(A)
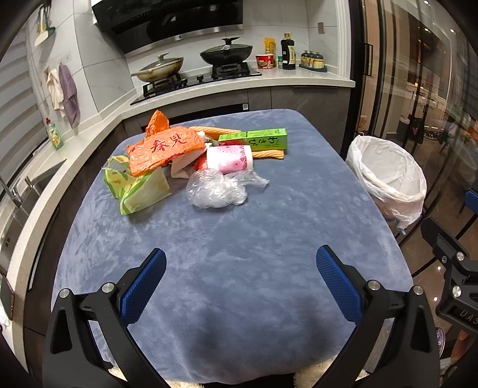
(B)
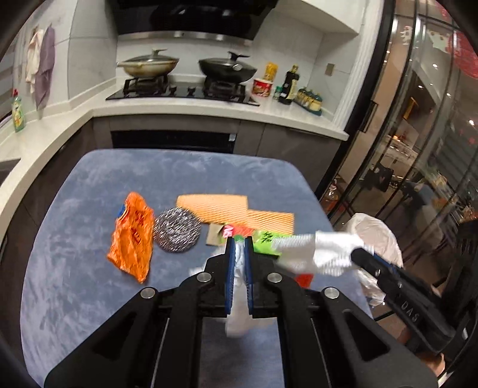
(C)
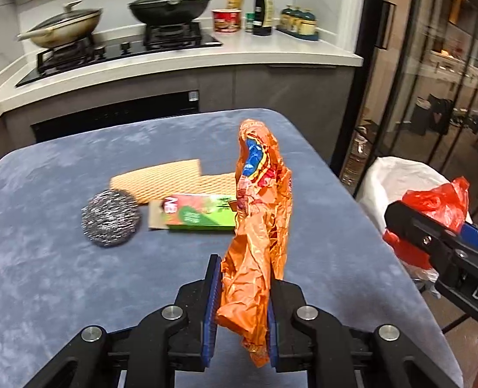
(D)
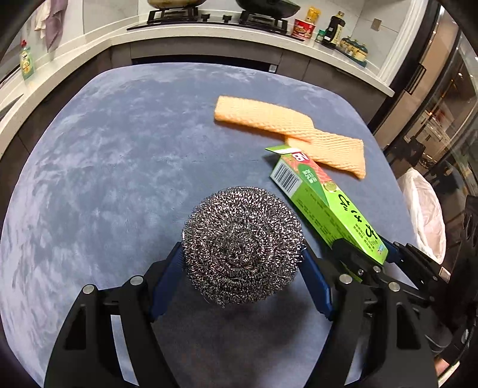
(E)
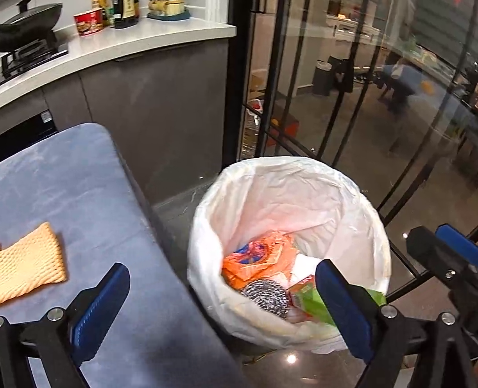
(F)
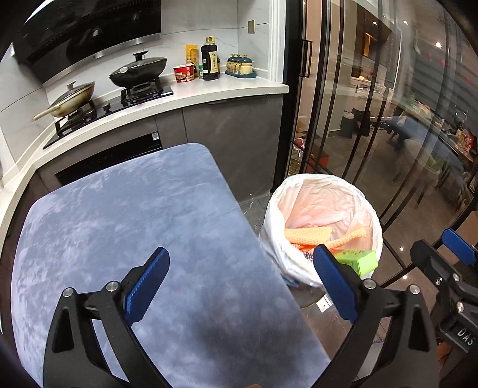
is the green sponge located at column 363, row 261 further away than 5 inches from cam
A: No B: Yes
B
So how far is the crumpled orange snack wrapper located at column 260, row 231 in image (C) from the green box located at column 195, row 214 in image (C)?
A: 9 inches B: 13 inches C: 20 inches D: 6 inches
A
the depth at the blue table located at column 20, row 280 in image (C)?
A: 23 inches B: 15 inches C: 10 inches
C
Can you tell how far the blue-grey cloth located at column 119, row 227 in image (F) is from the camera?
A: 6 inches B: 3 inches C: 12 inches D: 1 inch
C
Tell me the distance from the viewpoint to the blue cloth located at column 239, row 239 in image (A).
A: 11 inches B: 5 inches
A
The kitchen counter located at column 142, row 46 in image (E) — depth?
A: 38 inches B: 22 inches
B
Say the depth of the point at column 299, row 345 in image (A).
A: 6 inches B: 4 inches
A
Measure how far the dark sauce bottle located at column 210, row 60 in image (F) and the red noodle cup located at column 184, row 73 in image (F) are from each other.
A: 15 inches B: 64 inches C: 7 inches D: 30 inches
C
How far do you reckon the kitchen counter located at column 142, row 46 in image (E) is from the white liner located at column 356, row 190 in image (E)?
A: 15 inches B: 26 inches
B
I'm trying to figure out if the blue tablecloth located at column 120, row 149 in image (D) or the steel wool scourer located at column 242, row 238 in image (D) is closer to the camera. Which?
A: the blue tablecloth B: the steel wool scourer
B
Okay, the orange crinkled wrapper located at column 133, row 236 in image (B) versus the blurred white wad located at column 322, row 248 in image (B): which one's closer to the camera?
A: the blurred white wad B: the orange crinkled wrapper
A
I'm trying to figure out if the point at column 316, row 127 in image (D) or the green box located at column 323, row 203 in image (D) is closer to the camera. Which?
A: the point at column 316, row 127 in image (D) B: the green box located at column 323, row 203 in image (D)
B
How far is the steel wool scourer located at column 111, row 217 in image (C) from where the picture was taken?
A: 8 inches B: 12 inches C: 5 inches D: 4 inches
B
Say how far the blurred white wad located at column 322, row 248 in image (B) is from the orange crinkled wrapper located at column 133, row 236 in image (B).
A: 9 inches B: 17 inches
A
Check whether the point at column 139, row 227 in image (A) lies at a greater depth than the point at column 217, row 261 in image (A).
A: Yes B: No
A
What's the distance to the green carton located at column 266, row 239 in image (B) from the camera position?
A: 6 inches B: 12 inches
B
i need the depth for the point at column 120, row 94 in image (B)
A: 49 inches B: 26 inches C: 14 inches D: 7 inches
B
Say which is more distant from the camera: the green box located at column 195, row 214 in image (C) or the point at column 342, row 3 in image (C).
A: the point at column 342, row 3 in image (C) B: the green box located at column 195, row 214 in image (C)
A
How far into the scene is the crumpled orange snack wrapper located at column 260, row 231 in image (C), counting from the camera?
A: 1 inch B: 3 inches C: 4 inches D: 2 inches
C
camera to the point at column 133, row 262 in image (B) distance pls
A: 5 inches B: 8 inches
B
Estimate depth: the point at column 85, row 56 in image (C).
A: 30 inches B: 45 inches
A
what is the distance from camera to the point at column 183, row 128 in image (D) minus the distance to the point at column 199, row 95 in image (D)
-2 inches
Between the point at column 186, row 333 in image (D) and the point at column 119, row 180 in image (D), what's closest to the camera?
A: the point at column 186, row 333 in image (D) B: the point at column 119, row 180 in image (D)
A
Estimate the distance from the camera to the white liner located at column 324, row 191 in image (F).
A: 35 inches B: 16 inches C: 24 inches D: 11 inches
B
